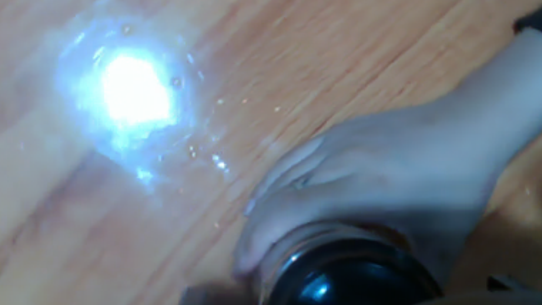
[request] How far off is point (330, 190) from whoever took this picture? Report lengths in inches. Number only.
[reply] 11.2
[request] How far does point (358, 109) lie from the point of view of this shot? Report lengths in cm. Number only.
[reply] 33.7
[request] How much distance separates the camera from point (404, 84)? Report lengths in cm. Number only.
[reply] 33.8
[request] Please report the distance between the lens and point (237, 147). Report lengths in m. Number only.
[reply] 0.331
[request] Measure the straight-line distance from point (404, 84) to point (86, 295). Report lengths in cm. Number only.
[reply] 19.6
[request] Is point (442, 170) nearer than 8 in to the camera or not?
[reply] No.
